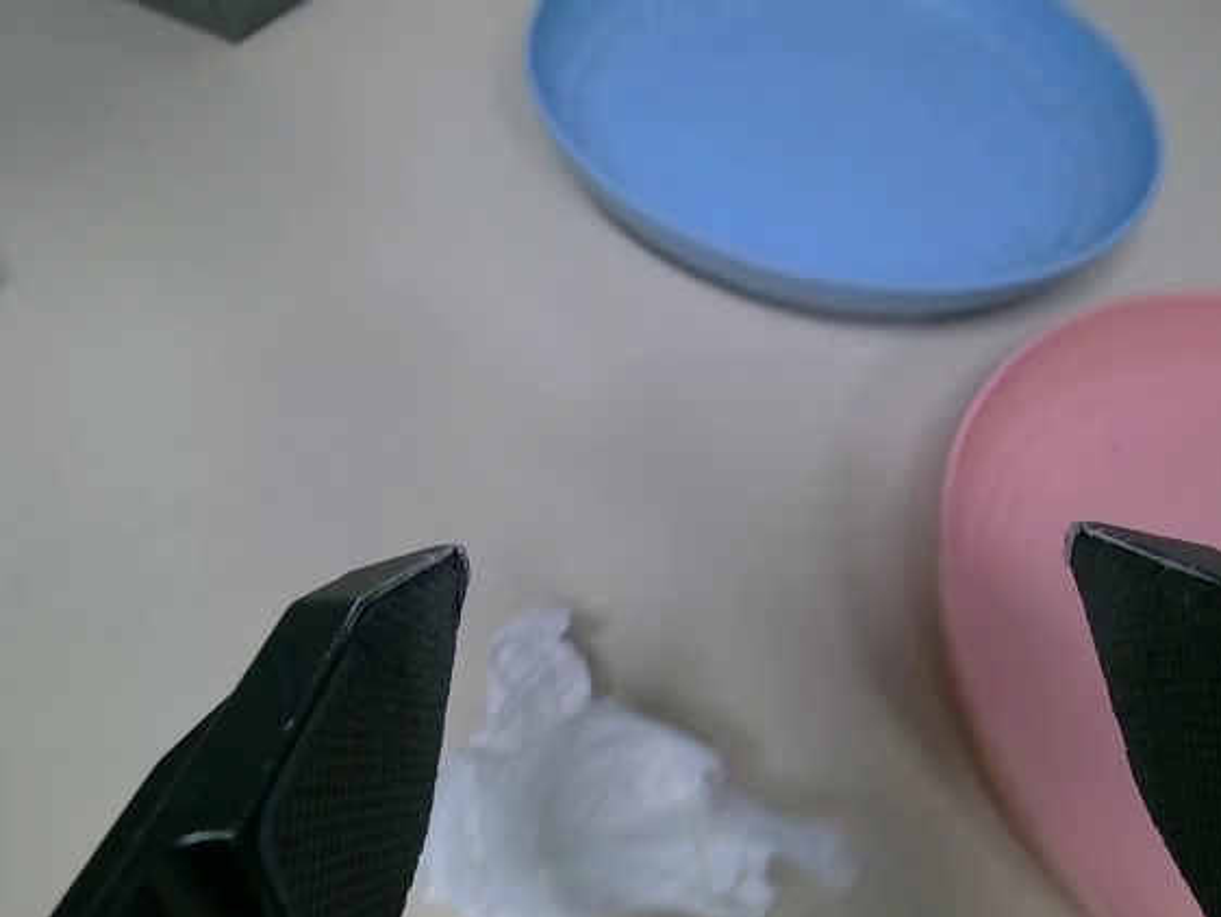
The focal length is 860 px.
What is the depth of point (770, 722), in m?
0.17
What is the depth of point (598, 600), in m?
0.18
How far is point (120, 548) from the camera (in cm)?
17.6
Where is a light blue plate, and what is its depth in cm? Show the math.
Pixel: (861, 157)
Edges: (568, 158), (1159, 158)
Size in pixels = 1159 - 568 = 591 px
Physical size ≈ 17.7 cm
Distance from the camera = focal length · physical size / size in pixels = 860 · 17.7 / 591 = 25.8 cm
